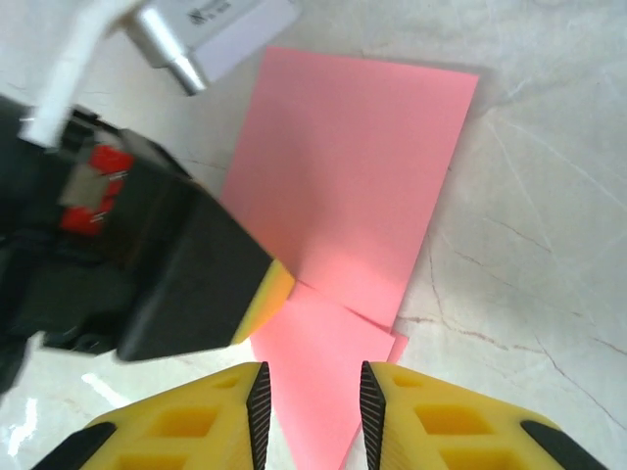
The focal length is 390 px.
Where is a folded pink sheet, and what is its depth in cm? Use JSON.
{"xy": [353, 187], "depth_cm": 16.1}
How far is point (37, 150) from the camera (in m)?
0.091
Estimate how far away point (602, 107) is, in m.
0.129
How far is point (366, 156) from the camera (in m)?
0.159
